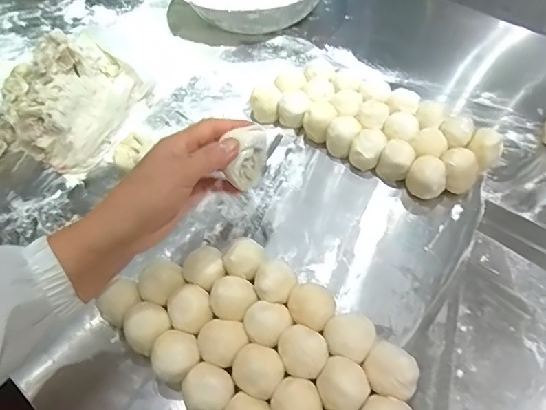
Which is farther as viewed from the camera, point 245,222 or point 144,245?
point 245,222

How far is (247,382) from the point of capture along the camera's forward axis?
0.373m

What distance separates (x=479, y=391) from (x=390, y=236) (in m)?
0.168

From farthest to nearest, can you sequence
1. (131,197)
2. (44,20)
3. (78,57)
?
(44,20), (78,57), (131,197)

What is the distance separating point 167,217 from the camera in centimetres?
36.6

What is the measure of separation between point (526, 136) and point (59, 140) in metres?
0.595

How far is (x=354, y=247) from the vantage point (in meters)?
0.484

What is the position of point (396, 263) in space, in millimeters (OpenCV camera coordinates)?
(130, 61, 468)

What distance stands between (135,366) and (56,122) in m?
0.323

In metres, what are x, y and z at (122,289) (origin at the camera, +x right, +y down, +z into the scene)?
(-0.144, 0.081, 0.425)

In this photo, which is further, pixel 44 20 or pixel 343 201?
pixel 44 20

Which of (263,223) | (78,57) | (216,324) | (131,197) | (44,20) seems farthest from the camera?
(44,20)

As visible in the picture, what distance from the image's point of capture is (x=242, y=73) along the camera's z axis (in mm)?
660

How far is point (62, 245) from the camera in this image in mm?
341

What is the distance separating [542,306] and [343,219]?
213mm

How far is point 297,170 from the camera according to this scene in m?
0.549

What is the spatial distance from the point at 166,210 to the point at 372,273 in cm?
22.7

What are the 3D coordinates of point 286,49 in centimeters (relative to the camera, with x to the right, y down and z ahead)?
(2.1, -23.8, 68.1)

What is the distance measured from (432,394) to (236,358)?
0.178 meters

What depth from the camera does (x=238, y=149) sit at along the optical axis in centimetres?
38.8

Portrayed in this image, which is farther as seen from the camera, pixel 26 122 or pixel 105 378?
pixel 26 122

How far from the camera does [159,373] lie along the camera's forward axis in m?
0.381

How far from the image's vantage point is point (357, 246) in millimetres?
484
